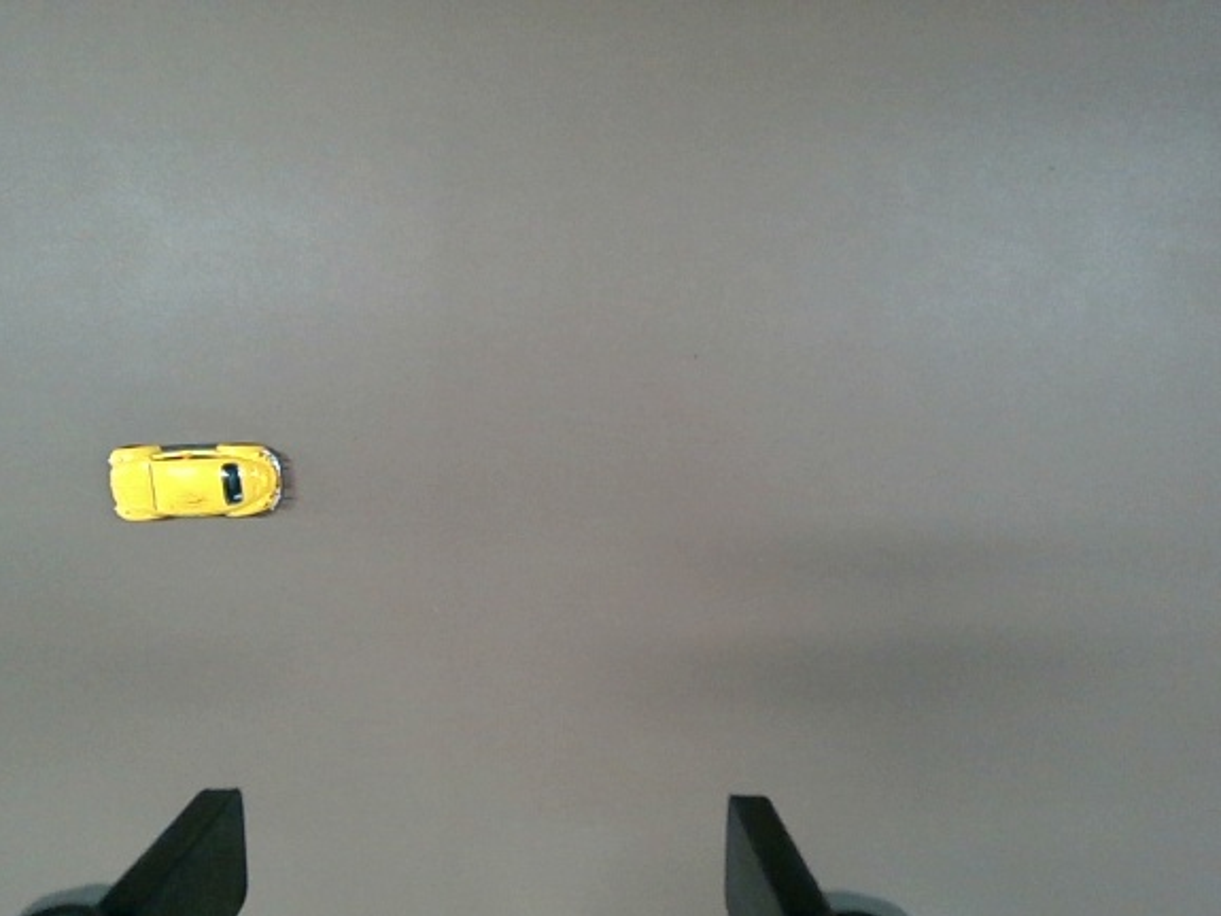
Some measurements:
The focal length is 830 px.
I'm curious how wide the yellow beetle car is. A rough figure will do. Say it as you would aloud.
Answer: four centimetres
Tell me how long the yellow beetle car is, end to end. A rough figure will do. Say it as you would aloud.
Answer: ten centimetres
